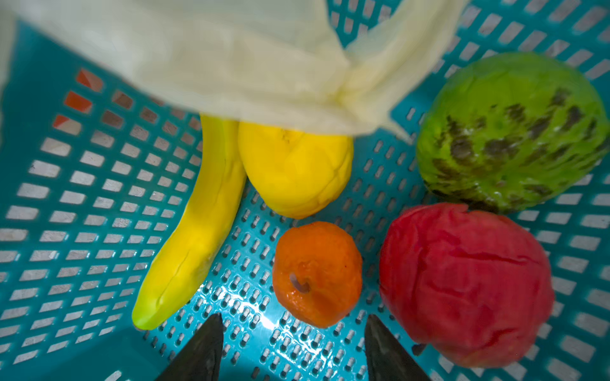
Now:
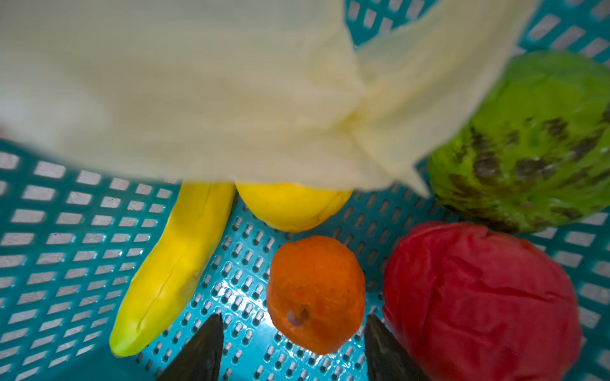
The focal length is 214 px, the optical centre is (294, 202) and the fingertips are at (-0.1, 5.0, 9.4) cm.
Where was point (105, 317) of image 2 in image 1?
[125, 301]
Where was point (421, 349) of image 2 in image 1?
[410, 313]
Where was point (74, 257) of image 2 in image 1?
[104, 239]
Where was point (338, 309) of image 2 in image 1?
[336, 282]
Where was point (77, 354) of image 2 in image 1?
[99, 333]
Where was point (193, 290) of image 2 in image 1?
[206, 274]
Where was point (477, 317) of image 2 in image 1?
[458, 279]
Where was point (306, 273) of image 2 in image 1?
[308, 251]
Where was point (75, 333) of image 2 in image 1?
[100, 313]
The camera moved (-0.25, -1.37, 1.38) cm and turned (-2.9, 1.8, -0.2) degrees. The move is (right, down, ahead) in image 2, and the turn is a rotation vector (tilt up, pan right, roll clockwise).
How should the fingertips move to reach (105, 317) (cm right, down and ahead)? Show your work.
Same point in image 1: (125, 301)
Lens distortion: small
Without the rotation = (125, 301) rotated by (2.9, -1.8, 0.2) degrees = (117, 290)
Shift in y = 290 − 317 = -27 px
Pixels from centre = 290 − 202 = 88 px
Depth = (focal length × move down − pixels from centre × move ahead) / shift = (214 × (-1.37) − 88 × 1.38) / (-27) = (-293.18 − 121.44) / (-27) = -414.62 / (-27) = 15.4 cm
Right of the camera ≈ -13.6 cm
Down from the camera ≈ 7.8 cm
Offset = (right, down, depth) − fingertips = (-13.6, 7.8, 15.4) − (-0.1, 5.0, 9.4) = (-13.5, 2.8, 6.0) cm
Would the fingertips close on that exact spot? no
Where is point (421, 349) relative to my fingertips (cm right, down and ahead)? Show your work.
Same point in image 1: (410, 313)
Lens distortion: small
Without the rotation = (410, 313) rotated by (2.9, -1.8, 0.2) degrees = (398, 298)
Shift in y = 298 − 349 = -51 px
Pixels from centre = 298 − 202 = 96 px
Depth = (focal length × move down − pixels from centre × move ahead) / shift = (214 × (-1.37) − 96 × 1.38) / (-51) = (-293.18 − 132.48) / (-51) = -425.66 / (-51) = 8.3 cm
Right of the camera ≈ 5.0 cm
Down from the camera ≈ 5.4 cm
Offset = (right, down, depth) − fingertips = (5.0, 5.4, 8.3) − (-0.1, 5.0, 9.4) = (5.1, 0.4, -1.1) cm
Would the fingertips close on that exact spot? no
